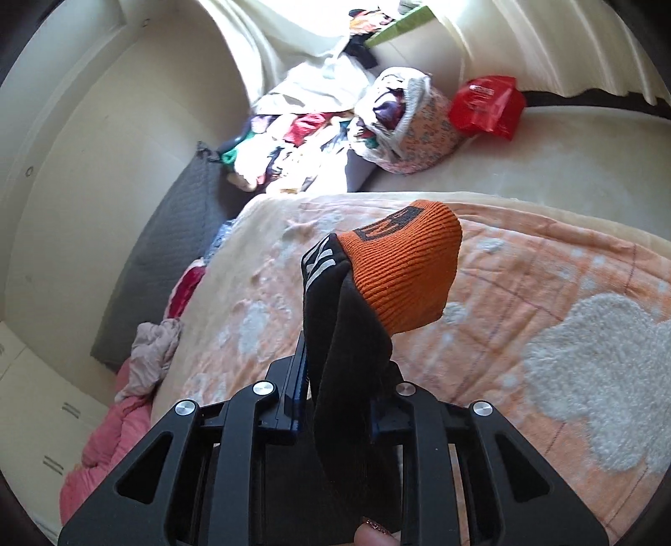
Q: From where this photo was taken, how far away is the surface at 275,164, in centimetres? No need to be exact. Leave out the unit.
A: 141
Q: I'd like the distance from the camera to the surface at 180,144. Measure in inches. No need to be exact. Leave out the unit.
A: 68
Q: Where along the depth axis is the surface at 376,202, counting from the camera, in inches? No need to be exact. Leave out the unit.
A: 15
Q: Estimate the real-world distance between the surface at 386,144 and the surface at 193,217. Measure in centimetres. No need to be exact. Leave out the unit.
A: 149
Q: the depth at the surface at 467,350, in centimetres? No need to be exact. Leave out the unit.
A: 15
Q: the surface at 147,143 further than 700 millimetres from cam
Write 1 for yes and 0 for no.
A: 1
